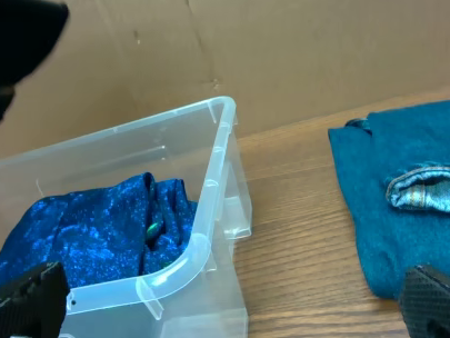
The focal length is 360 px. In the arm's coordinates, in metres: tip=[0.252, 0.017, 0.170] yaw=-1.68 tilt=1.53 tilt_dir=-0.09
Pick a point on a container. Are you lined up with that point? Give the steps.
Container: pixel (173, 308)
Going straight down, the gripper lands: below the image
Error right in the image ≈ -0.059 m
Error up in the image ≈ 0.066 m
Image right, in the arm's axes = (cos(yaw), sin(yaw)) = (cos(-1.68), sin(-1.68)) = (-0.109, -0.994)
Image up, in the arm's axes = (-sin(yaw), cos(yaw)) = (0.994, -0.109)
Move = error right × image right + error up × image up = -0.059 × (-0.109, -0.994) + 0.066 × (0.994, -0.109) = (0.072, 0.051) m
Goal = tip + move = (0.252, 0.017) + (0.072, 0.051) = (0.324, 0.068) m
Length of the move = √(0.072² + 0.051²) = 0.088 m
Lined up (within 0.02 m)? 0.088 ≥ 0.02, so no
